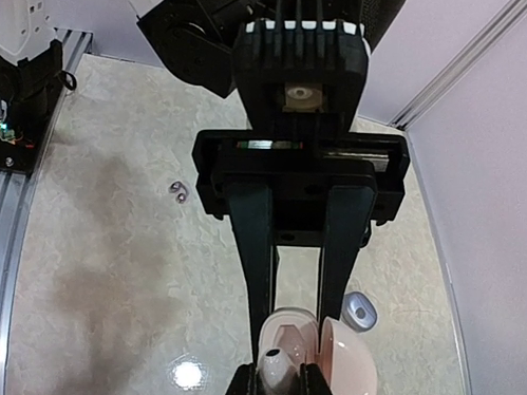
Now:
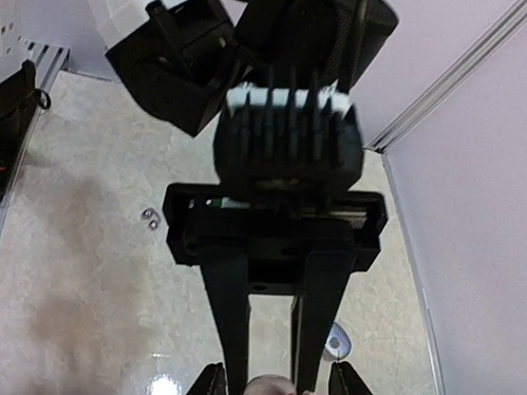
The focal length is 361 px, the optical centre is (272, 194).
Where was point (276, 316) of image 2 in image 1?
[303, 287]
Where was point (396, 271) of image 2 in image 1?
[420, 245]
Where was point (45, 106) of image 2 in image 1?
[71, 86]
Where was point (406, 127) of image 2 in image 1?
[425, 104]
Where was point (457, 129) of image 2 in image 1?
[476, 105]
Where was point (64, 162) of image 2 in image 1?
[92, 139]
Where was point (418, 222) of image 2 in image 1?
[440, 197]
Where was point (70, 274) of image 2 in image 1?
[99, 246]
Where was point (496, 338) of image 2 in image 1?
[519, 311]
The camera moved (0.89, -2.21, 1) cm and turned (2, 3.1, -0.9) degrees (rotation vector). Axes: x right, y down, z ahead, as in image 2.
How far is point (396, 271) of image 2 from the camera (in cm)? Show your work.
Match in image 1: (420, 245)
Lens distortion: too large to triangulate
Depth ~ 65.2 cm
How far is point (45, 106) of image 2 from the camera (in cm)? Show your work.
Match in image 1: (71, 86)
Lens distortion: too large to triangulate
Depth ~ 47.7 cm
